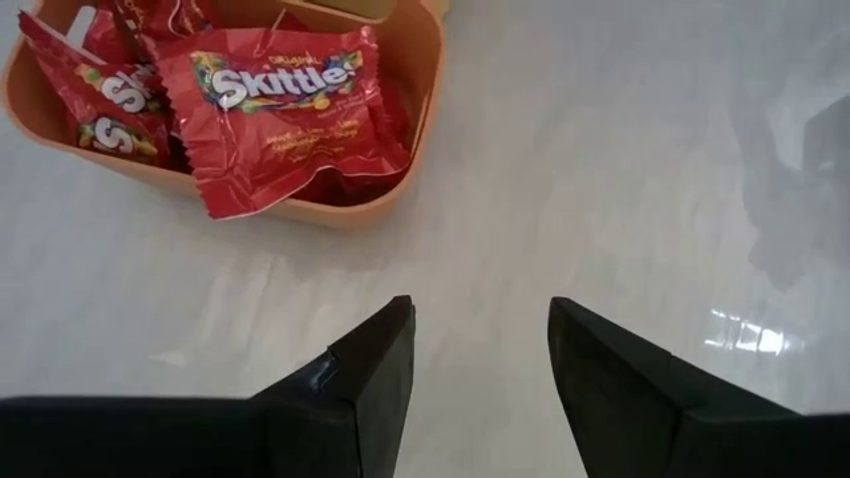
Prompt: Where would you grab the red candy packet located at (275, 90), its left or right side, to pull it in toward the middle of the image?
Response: right

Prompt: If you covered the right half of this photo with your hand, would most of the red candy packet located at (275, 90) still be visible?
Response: yes

